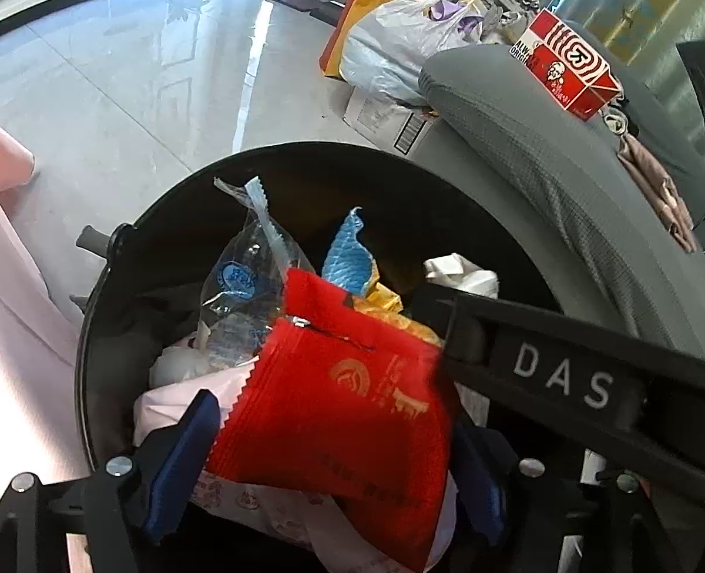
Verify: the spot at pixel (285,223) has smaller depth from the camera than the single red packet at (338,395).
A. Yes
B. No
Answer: B.
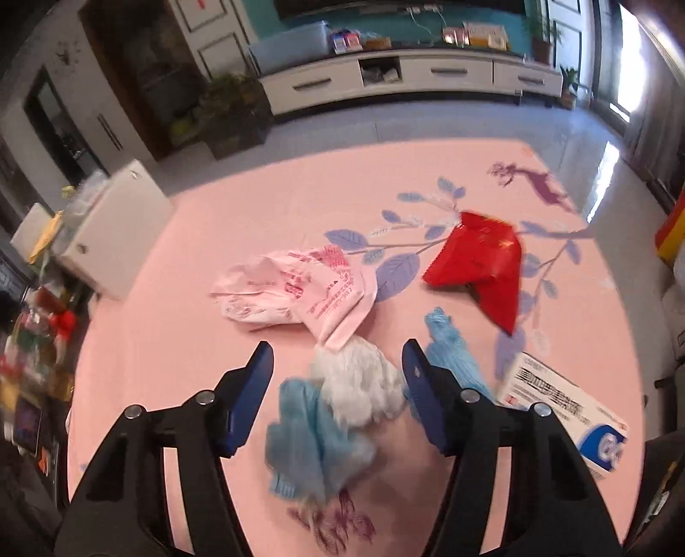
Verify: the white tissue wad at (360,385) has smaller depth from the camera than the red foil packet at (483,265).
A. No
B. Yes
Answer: B.
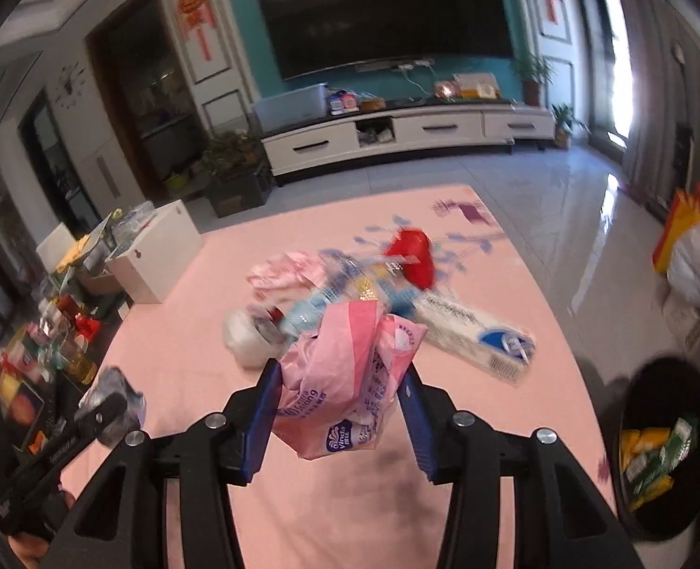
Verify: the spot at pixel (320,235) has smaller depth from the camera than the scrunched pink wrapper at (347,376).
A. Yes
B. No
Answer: B.
